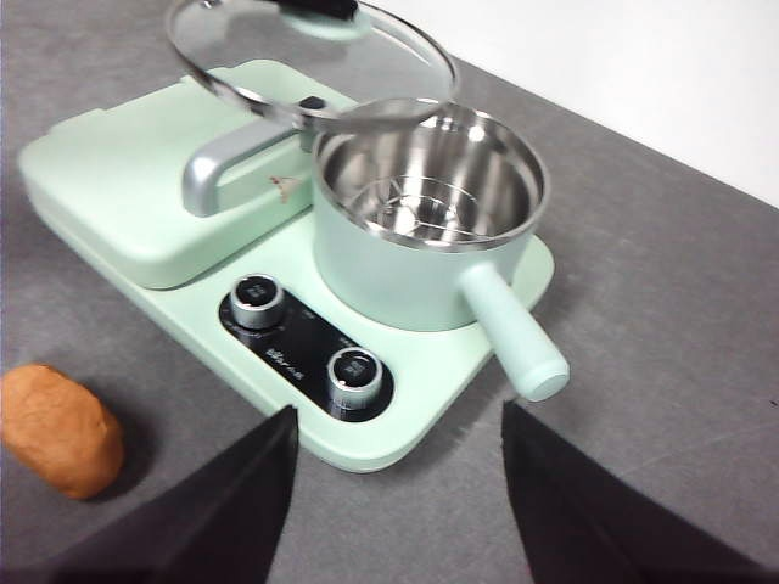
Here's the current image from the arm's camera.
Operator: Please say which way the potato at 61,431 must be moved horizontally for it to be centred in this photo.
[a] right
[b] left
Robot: a
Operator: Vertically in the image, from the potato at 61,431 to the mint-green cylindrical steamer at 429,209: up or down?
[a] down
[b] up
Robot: b
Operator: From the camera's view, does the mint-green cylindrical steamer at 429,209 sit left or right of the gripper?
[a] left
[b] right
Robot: b
